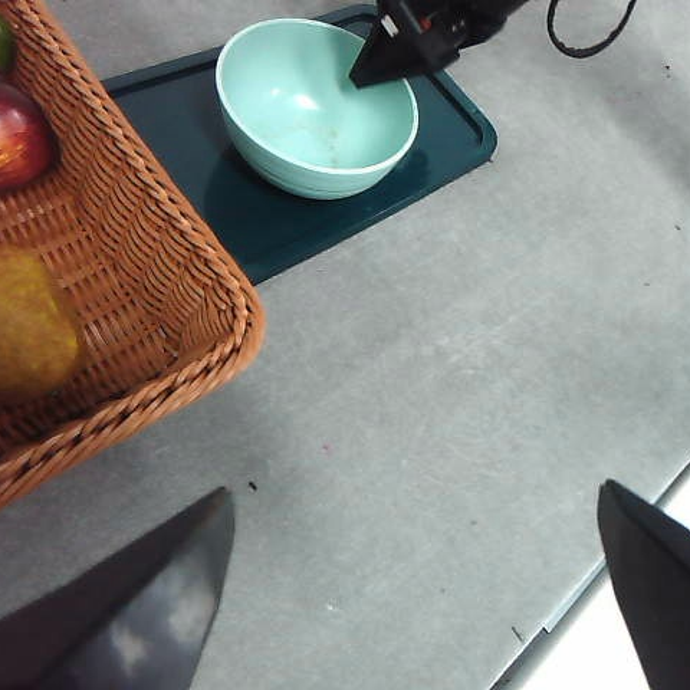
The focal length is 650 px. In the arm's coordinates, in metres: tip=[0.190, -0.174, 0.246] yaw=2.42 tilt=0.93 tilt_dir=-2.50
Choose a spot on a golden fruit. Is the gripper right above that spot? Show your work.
Golden fruit: pixel (5, 322)
Going straight down, the gripper lands at: (293, 650)
Offset right in the picture ≈ -0.139 m
Offset up in the picture ≈ 0.114 m
Picture right, in the arm's axes = (cos(yaw), sin(yaw)) = (cos(2.42), sin(2.42)) = (-0.751, 0.661)
Picture up, in the arm's axes = (-sin(yaw), cos(yaw)) = (-0.661, -0.751)
Move = offset right * picture right + offset up * picture up = -0.139 * (-0.751, 0.661) + 0.114 * (-0.661, -0.751) = (0.029, -0.177) m
New position = tip + move = (0.190, -0.174) + (0.029, -0.177) = (0.219, -0.351) m
Distance to move = sqrt(0.029^2 + (-0.177)^2) = 0.179 m
Lined up (within 0.02 m)? 0.179 >= 0.02, so no
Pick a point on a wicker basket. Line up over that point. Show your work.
Wicker basket: pixel (166, 273)
Going straight down, the gripper lands at: (293, 650)
Offset right in the picture ≈ -0.086 m
Offset up in the picture ≈ 0.164 m
Picture right, in the arm's axes = (cos(yaw), sin(yaw)) = (cos(2.42), sin(2.42)) = (-0.751, 0.661)
Picture up, in the arm's axes = (-sin(yaw), cos(yaw)) = (-0.661, -0.751)
Move = offset right * picture right + offset up * picture up = -0.086 * (-0.751, 0.661) + 0.164 * (-0.661, -0.751) = (-0.044, -0.180) m
New position = tip + move = (0.190, -0.174) + (-0.044, -0.180) = (0.146, -0.354) m
Distance to move = sqrt((-0.044)^2 + (-0.180)^2) = 0.185 m
Lined up before the move (within 0.02 m)? 0.185 >= 0.02, so no
